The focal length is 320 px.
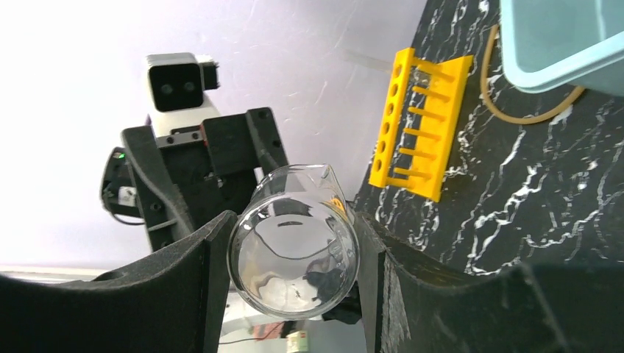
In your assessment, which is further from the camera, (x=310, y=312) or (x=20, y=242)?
(x=20, y=242)

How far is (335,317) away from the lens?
0.551 metres

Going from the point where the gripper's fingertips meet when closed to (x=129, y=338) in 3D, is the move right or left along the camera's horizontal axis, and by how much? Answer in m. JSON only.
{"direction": "left", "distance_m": 0.026}

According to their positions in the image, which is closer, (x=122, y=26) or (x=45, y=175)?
(x=122, y=26)

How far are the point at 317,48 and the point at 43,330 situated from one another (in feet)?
2.341

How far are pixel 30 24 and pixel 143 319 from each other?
75.0 cm

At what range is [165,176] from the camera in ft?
0.705

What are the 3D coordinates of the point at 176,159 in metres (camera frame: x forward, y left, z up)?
(0.249, 0.106, 0.016)

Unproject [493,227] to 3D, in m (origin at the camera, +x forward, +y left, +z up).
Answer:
(0.414, -0.236, -0.063)

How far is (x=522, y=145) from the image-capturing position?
39.2 cm

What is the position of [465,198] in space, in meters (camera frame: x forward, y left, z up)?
(0.466, -0.224, -0.027)

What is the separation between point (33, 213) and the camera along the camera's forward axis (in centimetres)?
70.5

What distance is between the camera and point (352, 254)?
0.397ft

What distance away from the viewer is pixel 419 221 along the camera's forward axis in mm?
558

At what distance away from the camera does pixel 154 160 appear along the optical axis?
0.726ft

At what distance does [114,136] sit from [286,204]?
69.6 cm

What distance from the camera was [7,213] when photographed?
694 millimetres

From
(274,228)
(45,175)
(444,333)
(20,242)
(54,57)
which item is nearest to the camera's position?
(444,333)

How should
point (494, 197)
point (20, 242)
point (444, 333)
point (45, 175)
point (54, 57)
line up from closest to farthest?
point (444, 333) → point (494, 197) → point (54, 57) → point (45, 175) → point (20, 242)

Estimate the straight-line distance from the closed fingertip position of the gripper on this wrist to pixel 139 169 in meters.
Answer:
0.130

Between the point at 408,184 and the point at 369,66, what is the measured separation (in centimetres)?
31.8

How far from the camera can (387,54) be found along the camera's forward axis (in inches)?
28.46

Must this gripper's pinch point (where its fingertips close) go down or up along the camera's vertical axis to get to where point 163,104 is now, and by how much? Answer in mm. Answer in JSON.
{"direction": "up", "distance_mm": 79}

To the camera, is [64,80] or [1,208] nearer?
[64,80]

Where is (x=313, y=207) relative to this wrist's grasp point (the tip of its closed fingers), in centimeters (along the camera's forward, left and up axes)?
(-3.1, -0.8, 0.7)

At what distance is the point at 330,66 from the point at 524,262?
530 mm

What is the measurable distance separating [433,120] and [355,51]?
0.272 m
